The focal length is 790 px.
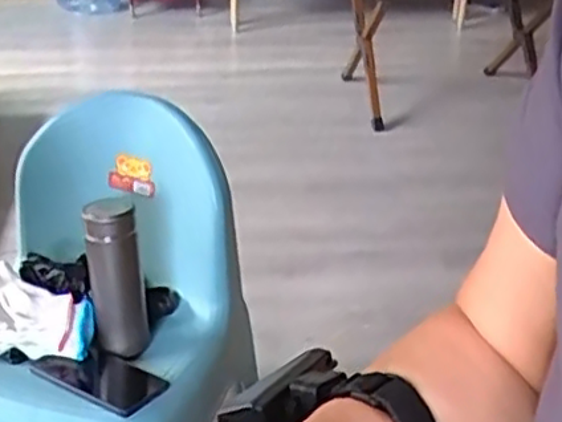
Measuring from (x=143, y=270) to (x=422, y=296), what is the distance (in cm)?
70.0

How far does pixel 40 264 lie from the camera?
95.9 cm

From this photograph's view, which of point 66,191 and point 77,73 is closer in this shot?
point 66,191

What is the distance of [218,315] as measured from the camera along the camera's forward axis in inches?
39.85

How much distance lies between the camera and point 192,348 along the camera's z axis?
0.94m

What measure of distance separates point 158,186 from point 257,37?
76.57 inches

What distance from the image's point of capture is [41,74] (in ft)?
7.99

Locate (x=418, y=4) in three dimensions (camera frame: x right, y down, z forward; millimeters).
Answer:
(465, -699, 2688)

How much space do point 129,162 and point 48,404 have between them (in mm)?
318

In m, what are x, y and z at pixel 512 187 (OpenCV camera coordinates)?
(0.101, -0.010, 0.349)

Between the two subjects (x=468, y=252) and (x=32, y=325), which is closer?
(x=32, y=325)

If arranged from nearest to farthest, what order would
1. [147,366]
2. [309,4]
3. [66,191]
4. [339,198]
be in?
[147,366] → [66,191] → [339,198] → [309,4]

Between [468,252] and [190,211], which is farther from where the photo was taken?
[468,252]

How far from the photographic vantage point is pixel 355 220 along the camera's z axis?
6.008 ft

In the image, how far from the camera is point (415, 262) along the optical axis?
1690 millimetres

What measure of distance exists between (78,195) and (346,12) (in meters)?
1.71

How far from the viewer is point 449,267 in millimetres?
1667

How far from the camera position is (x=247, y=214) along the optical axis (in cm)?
174.9

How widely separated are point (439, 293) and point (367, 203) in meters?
0.40

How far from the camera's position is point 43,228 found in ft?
3.80

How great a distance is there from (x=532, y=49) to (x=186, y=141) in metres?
1.60

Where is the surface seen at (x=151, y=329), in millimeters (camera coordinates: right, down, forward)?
(-163, 150, 995)

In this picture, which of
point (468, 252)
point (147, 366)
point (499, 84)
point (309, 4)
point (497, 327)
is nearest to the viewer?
point (497, 327)
